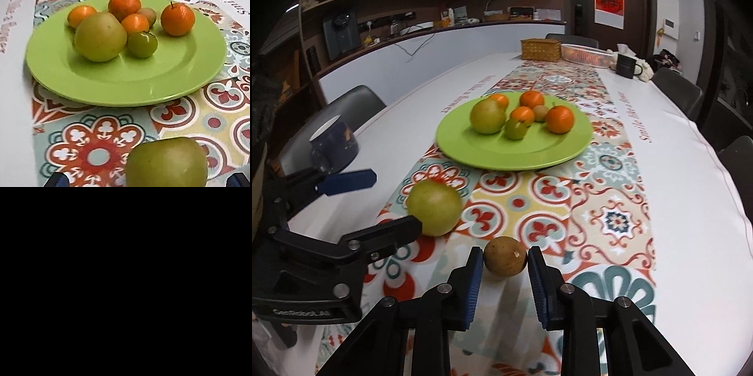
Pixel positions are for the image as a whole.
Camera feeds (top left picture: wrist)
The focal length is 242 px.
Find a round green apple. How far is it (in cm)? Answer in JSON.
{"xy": [166, 175], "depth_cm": 12.2}
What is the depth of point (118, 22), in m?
0.218
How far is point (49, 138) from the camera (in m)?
0.183
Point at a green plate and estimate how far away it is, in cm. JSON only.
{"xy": [127, 85], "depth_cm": 20.7}
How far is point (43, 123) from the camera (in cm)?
19.2
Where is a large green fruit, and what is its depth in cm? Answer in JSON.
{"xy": [100, 37], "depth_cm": 20.9}
